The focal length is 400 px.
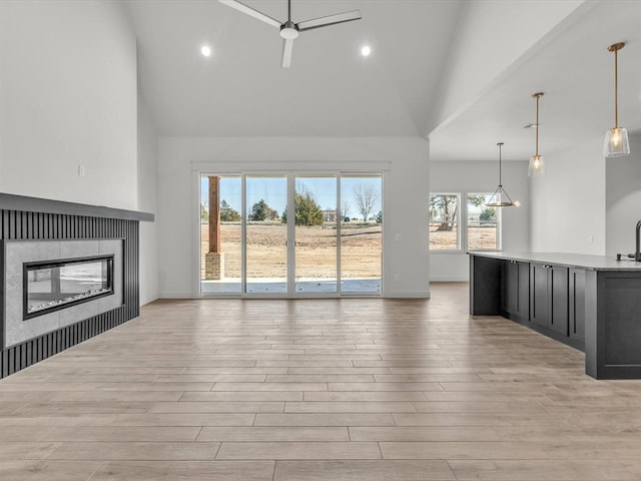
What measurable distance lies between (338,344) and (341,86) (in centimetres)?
427

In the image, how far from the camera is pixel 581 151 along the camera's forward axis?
7.80 m

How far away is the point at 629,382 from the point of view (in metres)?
3.04

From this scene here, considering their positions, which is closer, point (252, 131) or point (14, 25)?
point (14, 25)

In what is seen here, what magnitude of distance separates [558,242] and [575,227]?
56cm

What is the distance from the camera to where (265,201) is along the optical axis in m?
7.24

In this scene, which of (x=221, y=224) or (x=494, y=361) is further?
(x=221, y=224)

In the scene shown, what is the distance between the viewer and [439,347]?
157 inches

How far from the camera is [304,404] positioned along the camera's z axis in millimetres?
2631

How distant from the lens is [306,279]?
7.27 metres

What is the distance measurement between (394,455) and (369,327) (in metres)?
2.85

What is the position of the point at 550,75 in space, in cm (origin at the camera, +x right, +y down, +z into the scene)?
(255, -183, 441)

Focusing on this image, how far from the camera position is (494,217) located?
31.6ft

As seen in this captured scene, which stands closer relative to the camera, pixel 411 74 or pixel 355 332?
pixel 355 332

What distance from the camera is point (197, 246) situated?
7148 mm

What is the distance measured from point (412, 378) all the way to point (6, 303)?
332 centimetres

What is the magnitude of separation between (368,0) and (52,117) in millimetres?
4090

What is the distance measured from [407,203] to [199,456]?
590 cm

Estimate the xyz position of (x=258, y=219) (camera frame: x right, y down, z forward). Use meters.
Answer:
(-1.12, -0.37, 7.22)

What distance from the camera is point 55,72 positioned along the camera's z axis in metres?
3.84

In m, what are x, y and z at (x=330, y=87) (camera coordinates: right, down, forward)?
(0.15, -2.48, 6.45)

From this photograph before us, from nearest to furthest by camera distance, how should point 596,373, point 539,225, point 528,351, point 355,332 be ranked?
1. point 596,373
2. point 528,351
3. point 355,332
4. point 539,225

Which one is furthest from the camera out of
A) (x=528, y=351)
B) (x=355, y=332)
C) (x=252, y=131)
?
(x=252, y=131)
